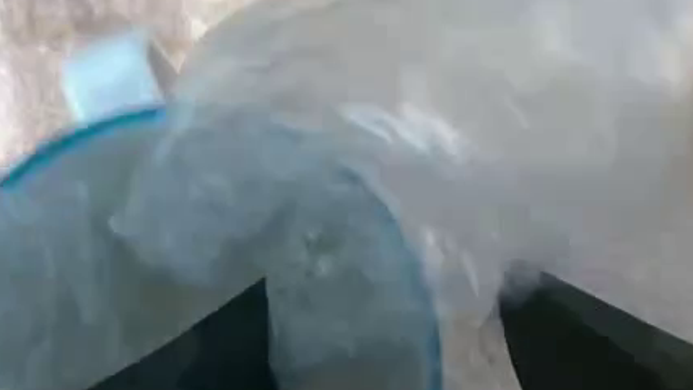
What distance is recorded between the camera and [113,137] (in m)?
0.105

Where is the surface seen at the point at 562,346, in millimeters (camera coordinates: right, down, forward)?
(33, 23, 80)

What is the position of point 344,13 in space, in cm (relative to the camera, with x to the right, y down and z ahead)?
(-0.1, -6.7, 19.3)

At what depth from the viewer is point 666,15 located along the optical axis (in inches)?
7.89

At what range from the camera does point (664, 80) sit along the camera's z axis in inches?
7.66

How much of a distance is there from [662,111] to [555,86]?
0.135 ft

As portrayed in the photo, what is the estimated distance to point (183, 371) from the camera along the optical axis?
0.061 m

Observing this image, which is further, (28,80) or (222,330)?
(28,80)

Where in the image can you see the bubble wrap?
[348,285]

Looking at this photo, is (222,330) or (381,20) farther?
(381,20)

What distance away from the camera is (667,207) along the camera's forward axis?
184mm

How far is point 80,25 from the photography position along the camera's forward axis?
0.653ft

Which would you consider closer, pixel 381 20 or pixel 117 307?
pixel 117 307

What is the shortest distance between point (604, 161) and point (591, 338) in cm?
13.3

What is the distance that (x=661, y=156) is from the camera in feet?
0.617

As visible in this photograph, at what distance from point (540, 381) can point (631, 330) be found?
20mm

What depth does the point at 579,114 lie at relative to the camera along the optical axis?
19.0cm
